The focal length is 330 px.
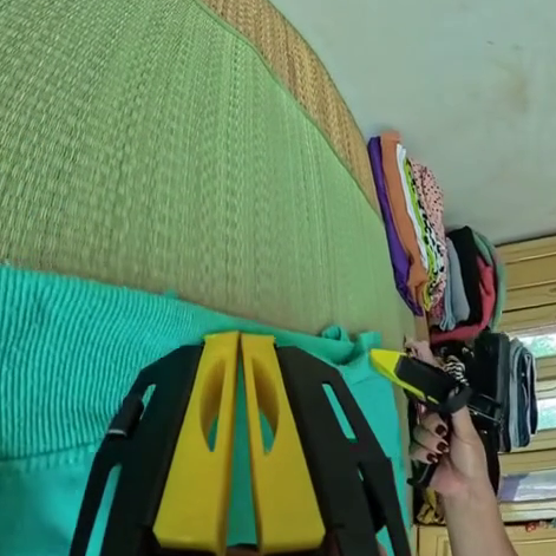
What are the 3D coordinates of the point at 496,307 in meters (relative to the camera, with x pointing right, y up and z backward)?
(1.508, -0.135, -2.047)

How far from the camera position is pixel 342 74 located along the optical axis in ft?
4.149

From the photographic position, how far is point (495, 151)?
163.2 centimetres

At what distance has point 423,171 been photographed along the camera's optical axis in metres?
1.491

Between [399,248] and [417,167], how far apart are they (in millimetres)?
435

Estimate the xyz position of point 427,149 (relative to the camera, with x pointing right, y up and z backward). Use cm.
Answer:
(80.1, 70.9, -167.1)

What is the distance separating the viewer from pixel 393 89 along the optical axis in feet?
4.326

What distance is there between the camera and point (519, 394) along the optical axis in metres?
1.690

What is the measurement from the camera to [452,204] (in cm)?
215.0

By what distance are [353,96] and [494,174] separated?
1087 millimetres

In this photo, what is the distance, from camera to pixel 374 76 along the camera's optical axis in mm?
1263

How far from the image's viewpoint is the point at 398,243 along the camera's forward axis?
1.412 m

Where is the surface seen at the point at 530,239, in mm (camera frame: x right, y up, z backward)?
(2239, 449, -2540)

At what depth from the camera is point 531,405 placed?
1640 mm
